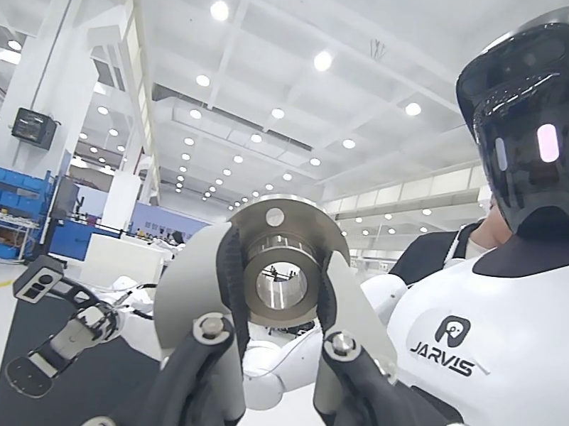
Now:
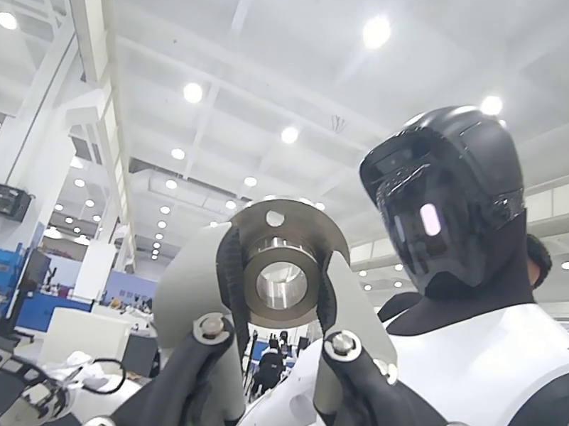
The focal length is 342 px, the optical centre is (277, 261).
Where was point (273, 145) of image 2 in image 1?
[304, 72]
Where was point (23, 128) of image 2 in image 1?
[45, 50]
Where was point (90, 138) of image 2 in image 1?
[112, 61]
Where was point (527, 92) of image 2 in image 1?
out of view
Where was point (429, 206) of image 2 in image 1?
[548, 127]
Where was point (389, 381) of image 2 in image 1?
on the gripper
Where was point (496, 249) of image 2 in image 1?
out of view
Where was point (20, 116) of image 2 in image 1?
[40, 36]
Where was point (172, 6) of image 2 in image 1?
out of view
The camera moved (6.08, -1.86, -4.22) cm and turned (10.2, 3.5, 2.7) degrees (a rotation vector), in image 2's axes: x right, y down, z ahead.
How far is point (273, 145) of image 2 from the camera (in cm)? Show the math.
Match in image 1: (304, 72)
Lens distortion: small
Without the rotation = (304, 72) rotated by (-10.2, -3.5, -2.7) degrees = (275, 145)
Shift in x = 275 − 273 = 2 px, too small to triangulate
Depth by eye ≈ 736.7 cm
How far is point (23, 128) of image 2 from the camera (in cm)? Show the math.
Match in image 1: (45, 50)
Lens distortion: too large to triangulate
Depth by eye ≈ 549.8 cm
